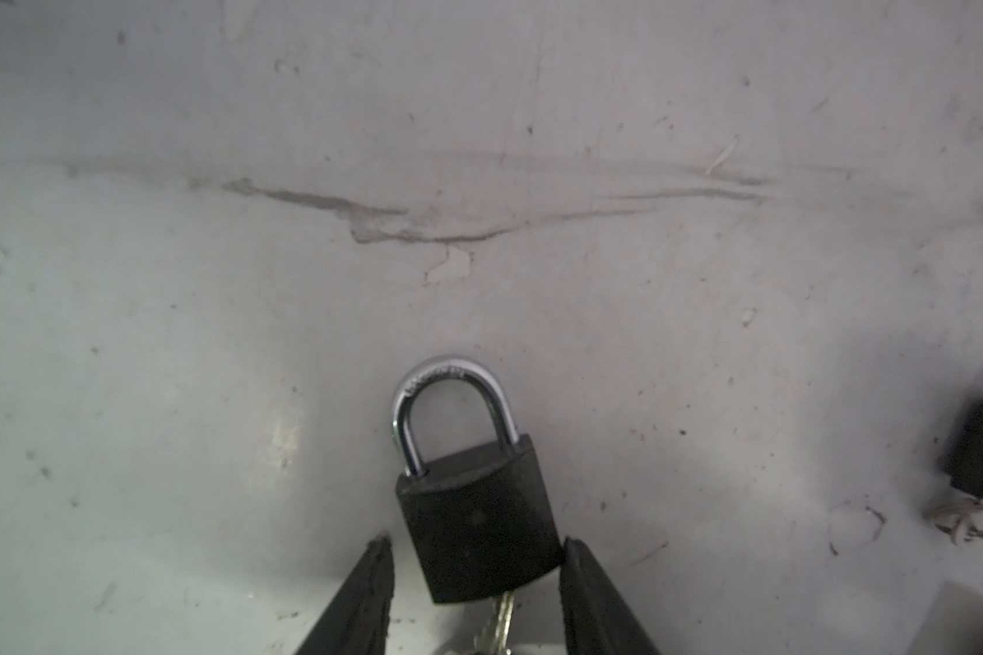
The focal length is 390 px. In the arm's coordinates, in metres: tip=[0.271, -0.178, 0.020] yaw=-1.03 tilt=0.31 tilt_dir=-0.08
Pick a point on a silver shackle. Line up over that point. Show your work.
Silver shackle: pixel (453, 386)
Where the gripper would land: (476, 569)
Gap right in the picture ≈ -0.004 m
Gap up in the picture ≈ 0.042 m
Picture right, in the arm's axes = (cos(yaw), sin(yaw)) = (cos(-1.03), sin(-1.03)) = (0.515, -0.857)
Picture up, in the arm's axes = (-sin(yaw), cos(yaw)) = (0.857, 0.515)
Move = gap right × picture right + gap up × picture up = -0.004 × (0.515, -0.857) + 0.042 × (0.857, 0.515) = (0.034, 0.025) m
Goal = tip + move = (0.271, -0.178) + (0.034, 0.025) = (0.305, -0.153) m
Distance to move = √(0.034² + 0.025²) = 0.042 m
Lined up to begin with (within 0.02 m)? 0.042 ≥ 0.02, so no
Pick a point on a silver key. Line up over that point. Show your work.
Silver key: pixel (501, 621)
Where the gripper would land: (476, 569)
Gap right in the picture ≈ 0.007 m
Gap up in the picture ≈ -0.018 m
Picture right, in the arm's axes = (cos(yaw), sin(yaw)) = (cos(-1.03), sin(-1.03)) = (0.515, -0.857)
Picture up, in the arm's axes = (-sin(yaw), cos(yaw)) = (0.857, 0.515)
Move = gap right × picture right + gap up × picture up = 0.007 × (0.515, -0.857) + (-0.018) × (0.857, 0.515) = (-0.012, -0.015) m
Goal = tip + move = (0.271, -0.178) + (-0.012, -0.015) = (0.259, -0.193) m
Distance to move = √((-0.012)² + (-0.015)²) = 0.019 m
Lined up to begin with (within 0.02 m)? 0.019 < 0.02, so yes
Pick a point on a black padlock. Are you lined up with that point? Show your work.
Black padlock: pixel (475, 524)
Where the gripper would land: (476, 569)
Gap right in the picture ≈ -0.002 m
Gap up in the picture ≈ 0.015 m
Picture right, in the arm's axes = (cos(yaw), sin(yaw)) = (cos(-1.03), sin(-1.03)) = (0.515, -0.857)
Picture up, in the arm's axes = (-sin(yaw), cos(yaw)) = (0.857, 0.515)
Move = gap right × picture right + gap up × picture up = -0.002 × (0.515, -0.857) + 0.015 × (0.857, 0.515) = (0.012, 0.009) m
Goal = tip + move = (0.271, -0.178) + (0.012, 0.009) = (0.283, -0.169) m
Distance to move = √(0.012² + 0.009²) = 0.015 m
Lined up (within 0.02 m)? 0.015 < 0.02, so yes
